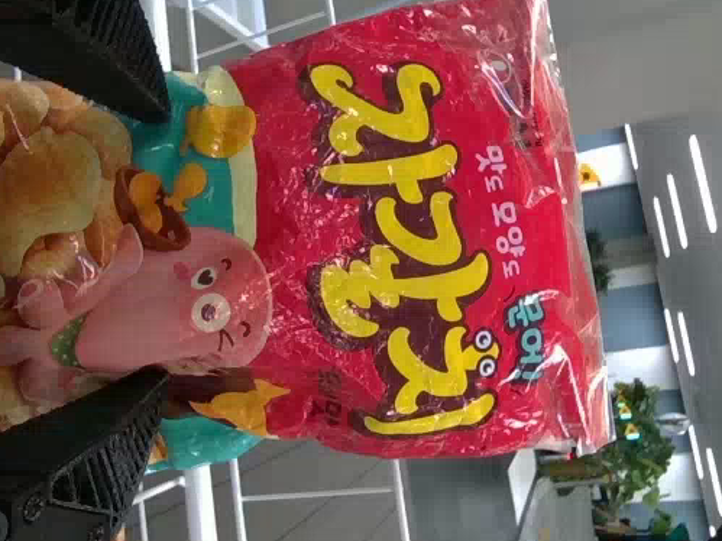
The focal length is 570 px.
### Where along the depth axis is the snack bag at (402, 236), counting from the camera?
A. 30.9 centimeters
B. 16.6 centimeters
B.

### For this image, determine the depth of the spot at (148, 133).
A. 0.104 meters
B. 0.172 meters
B.

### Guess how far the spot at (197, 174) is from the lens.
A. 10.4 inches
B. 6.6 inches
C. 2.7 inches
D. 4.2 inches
B.

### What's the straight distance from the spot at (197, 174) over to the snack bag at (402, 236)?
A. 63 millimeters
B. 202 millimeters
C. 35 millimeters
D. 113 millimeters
A.

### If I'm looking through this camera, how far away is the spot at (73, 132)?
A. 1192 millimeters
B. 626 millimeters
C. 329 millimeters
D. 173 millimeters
D.

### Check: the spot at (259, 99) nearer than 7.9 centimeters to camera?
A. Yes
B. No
B.

